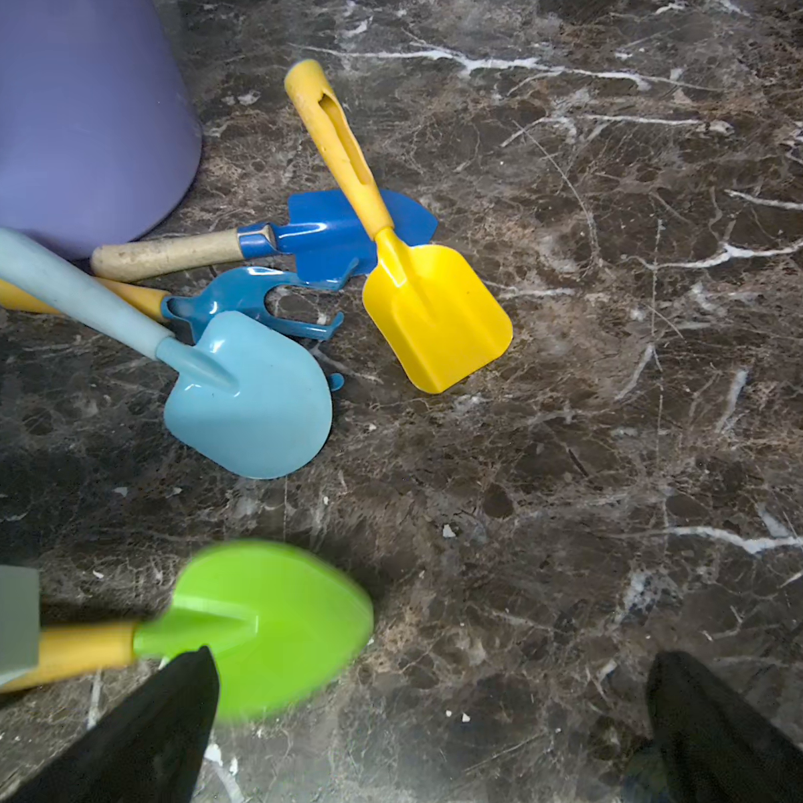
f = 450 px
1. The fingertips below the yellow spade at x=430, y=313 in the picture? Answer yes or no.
yes
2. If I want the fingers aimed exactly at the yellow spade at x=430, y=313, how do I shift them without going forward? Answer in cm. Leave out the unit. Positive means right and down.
(0.0, -1.7)
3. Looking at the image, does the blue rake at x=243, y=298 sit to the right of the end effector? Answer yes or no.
no
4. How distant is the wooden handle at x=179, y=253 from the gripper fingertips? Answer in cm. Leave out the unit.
27.4
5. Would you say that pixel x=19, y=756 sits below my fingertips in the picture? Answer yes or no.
yes
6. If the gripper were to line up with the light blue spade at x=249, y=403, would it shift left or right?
left
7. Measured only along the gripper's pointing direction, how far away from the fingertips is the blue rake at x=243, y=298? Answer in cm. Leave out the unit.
21.1
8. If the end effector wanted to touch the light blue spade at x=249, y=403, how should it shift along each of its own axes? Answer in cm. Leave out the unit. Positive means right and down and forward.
(-10.2, 2.1, 16.6)
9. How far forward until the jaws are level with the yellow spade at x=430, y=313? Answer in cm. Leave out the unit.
20.2
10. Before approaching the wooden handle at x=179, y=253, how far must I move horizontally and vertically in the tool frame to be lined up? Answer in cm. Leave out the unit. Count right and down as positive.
(-15.3, -4.6)
